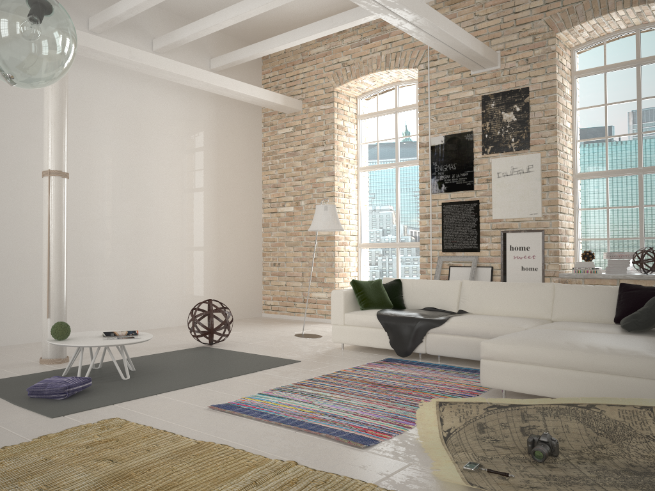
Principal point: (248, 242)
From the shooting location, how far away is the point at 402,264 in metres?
8.97

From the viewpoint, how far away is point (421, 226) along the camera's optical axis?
8012 mm

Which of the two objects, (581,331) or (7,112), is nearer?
(581,331)

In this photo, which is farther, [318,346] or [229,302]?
[229,302]

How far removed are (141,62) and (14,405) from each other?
4634mm

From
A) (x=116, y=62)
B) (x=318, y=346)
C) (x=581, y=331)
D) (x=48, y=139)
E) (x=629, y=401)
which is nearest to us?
(x=629, y=401)

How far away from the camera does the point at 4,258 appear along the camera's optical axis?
6785 mm

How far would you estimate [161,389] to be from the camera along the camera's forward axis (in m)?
4.47

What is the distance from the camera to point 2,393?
4.36m

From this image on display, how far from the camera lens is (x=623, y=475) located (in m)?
2.72

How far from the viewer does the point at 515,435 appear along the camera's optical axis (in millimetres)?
3204

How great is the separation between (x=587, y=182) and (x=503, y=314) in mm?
2605

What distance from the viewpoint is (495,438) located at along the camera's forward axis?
3194 millimetres

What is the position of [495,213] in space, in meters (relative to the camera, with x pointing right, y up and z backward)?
(3.15, 0.38, -7.29)

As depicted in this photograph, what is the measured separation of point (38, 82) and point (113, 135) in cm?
513

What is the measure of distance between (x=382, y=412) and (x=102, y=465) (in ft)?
6.21

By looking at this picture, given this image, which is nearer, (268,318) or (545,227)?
(545,227)

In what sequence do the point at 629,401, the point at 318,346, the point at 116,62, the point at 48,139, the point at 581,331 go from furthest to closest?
the point at 116,62 > the point at 318,346 > the point at 48,139 > the point at 581,331 > the point at 629,401

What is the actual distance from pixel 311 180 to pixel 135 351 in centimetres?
441

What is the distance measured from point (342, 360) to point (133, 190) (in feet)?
13.2

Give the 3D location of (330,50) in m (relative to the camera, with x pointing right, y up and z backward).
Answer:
(1.31, 3.09, -9.15)

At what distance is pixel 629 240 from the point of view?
690cm

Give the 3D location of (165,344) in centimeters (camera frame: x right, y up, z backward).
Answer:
(-100, -123, -687)
